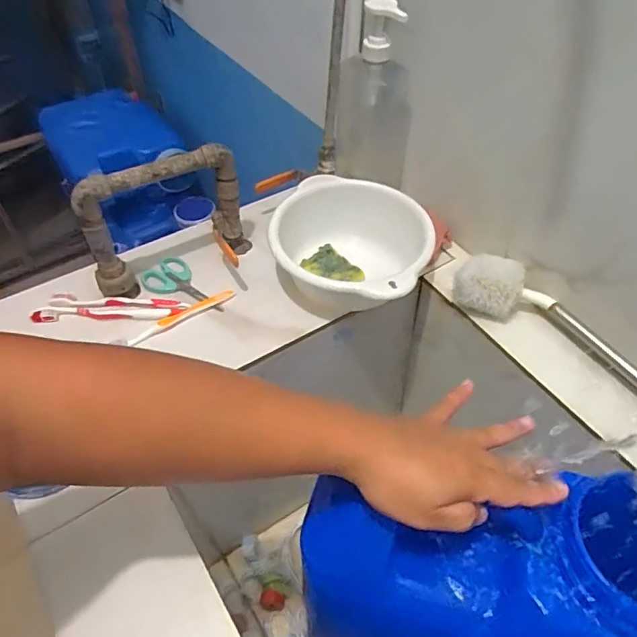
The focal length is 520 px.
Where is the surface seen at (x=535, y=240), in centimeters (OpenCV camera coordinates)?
(25.2, -9.1, 60.5)

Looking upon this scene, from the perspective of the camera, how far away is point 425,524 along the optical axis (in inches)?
14.81

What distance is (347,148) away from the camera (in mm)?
768

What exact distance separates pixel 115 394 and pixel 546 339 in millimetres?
531

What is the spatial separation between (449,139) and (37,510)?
2.126 ft

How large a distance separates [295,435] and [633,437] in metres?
0.233

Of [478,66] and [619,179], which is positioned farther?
[478,66]

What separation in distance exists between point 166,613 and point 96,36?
6.539 ft

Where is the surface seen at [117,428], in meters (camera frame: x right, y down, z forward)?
(-0.116, 0.063, 0.300)

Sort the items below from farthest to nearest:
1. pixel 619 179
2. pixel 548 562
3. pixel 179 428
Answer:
pixel 619 179
pixel 548 562
pixel 179 428

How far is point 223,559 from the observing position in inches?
33.99

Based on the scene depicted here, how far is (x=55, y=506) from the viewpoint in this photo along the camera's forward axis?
0.515 m

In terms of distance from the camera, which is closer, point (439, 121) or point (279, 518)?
point (439, 121)

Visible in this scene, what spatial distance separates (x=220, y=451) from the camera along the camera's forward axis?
12.80 inches

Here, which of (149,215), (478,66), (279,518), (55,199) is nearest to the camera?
(478,66)

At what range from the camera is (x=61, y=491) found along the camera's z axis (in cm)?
51.7

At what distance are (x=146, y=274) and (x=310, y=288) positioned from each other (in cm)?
22.7

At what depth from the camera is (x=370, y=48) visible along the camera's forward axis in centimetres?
64.2

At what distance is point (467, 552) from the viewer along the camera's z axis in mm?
441

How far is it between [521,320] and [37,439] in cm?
56.2

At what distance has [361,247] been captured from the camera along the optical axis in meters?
0.744

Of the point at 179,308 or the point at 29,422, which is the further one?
the point at 179,308

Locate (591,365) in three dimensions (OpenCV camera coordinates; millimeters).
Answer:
(326, 56, 620)
